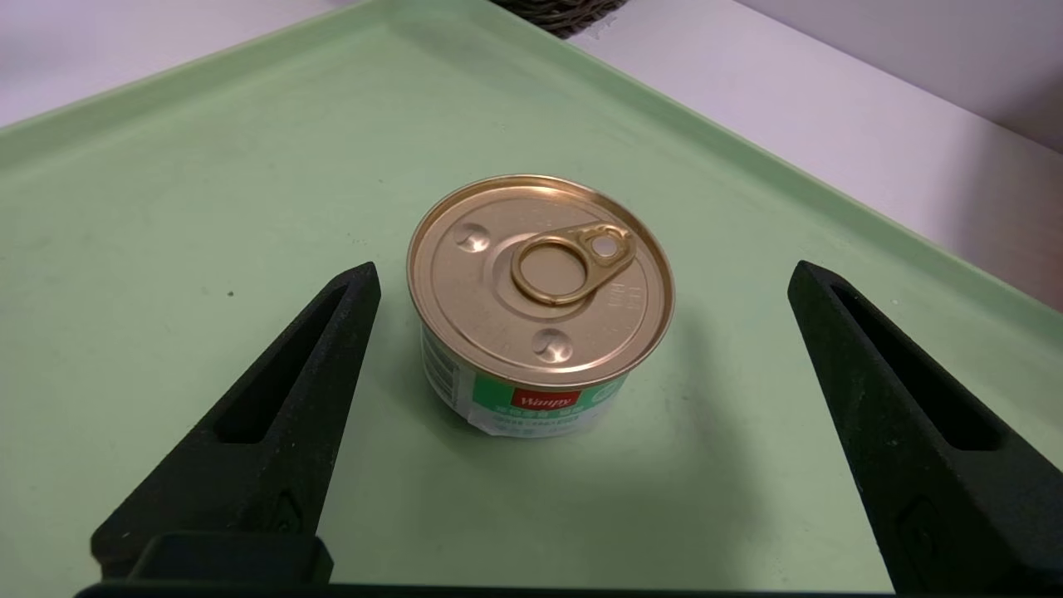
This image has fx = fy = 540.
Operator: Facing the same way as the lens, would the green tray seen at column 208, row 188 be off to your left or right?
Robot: left
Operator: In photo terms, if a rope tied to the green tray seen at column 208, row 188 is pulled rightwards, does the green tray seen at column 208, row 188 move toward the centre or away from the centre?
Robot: toward the centre
